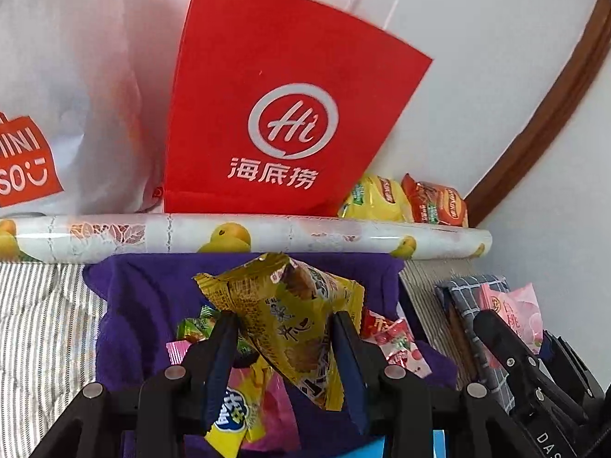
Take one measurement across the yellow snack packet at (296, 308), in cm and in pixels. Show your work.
Actual size ≈ 4.4 cm
Opposite edges: (259, 352), (327, 273)
Size in the image = sqrt((327 - 259)^2 + (352 - 273)^2) = 104 px
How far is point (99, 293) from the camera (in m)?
0.23
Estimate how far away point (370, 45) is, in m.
0.19
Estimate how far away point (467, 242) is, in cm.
44.3
